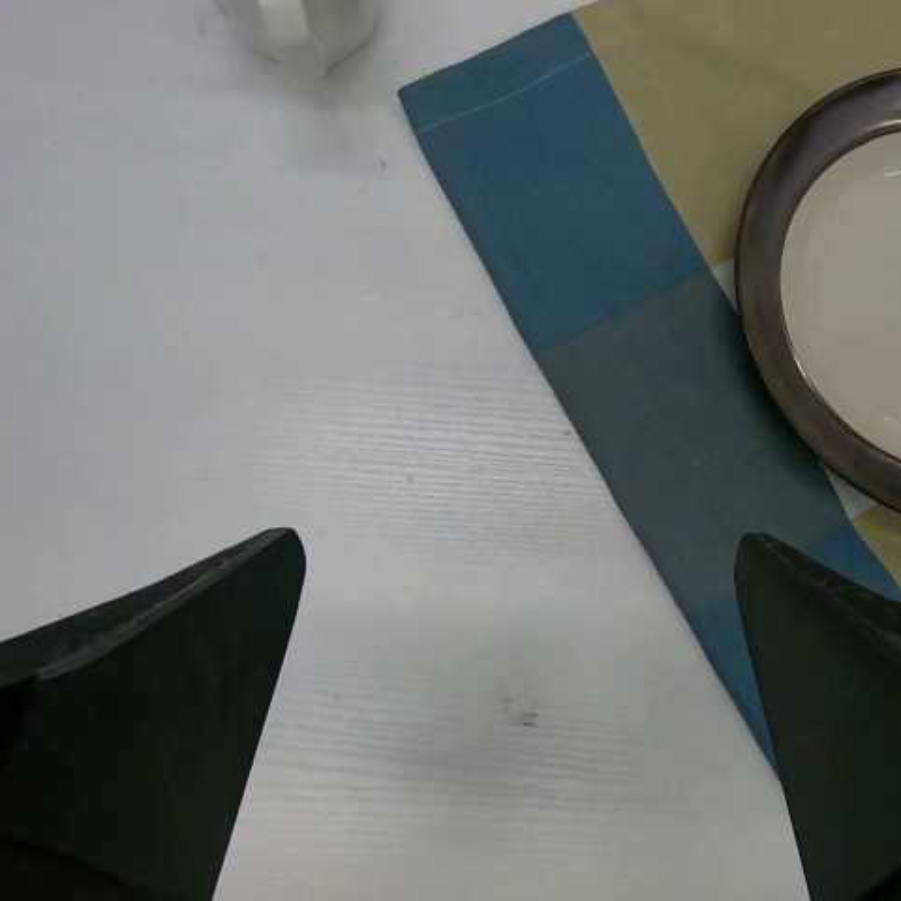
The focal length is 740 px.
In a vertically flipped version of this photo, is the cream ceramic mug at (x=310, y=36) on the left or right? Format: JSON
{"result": "left"}
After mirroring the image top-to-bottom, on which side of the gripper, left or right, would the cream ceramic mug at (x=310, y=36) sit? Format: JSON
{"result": "left"}
